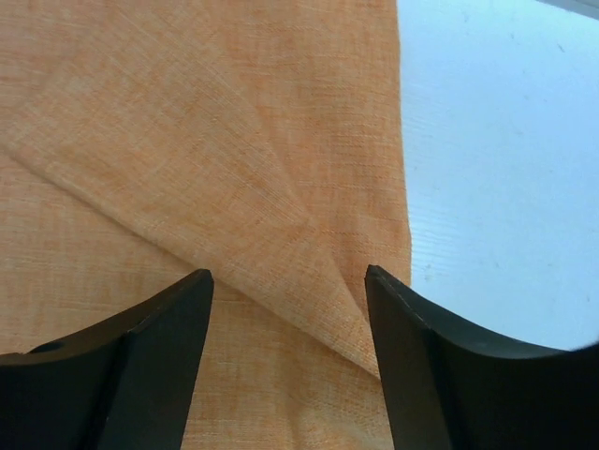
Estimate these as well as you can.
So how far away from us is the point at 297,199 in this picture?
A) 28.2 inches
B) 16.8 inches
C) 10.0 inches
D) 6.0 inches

C

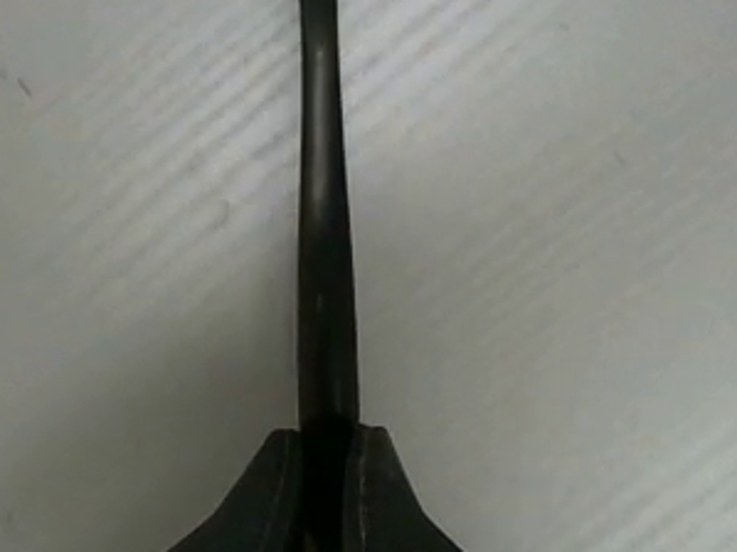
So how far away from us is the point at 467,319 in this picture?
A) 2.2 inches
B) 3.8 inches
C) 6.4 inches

C

